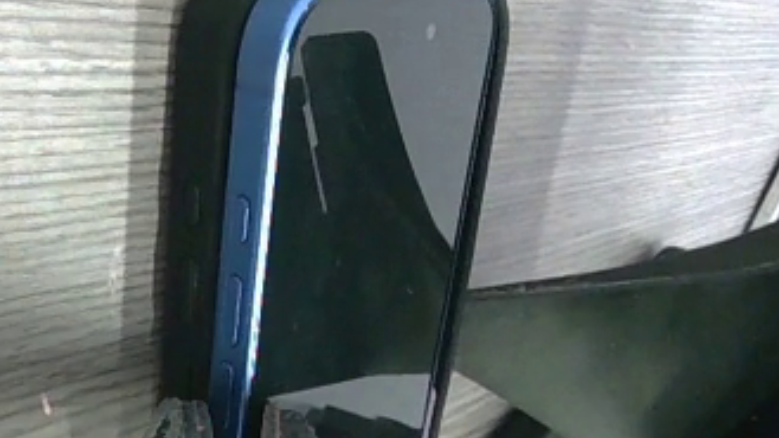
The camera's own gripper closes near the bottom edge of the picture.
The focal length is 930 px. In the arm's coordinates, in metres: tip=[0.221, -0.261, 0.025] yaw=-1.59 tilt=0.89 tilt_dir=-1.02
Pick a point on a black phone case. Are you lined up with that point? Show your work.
Black phone case: at (216, 10)
Going straight down, the gripper lands at: (172, 393)
Gap right in the image ≈ 0.004 m
Gap up in the image ≈ 0.062 m
Image right, in the arm's axes = (cos(yaw), sin(yaw)) = (cos(-1.59), sin(-1.59)) = (-0.019, -1.000)
Image up, in the arm's axes = (-sin(yaw), cos(yaw)) = (1.000, -0.019)
Move = gap right × image right + gap up × image up = 0.004 × (-0.019, -1.000) + 0.062 × (1.000, -0.019) = (0.062, -0.005) m
New position = tip + move = (0.221, -0.261) + (0.062, -0.005) = (0.283, -0.266) m
Length of the move = √(0.062² + (-0.005)²) = 0.062 m
Lined up (within 0.02 m)? 0.062 ≥ 0.02, so no
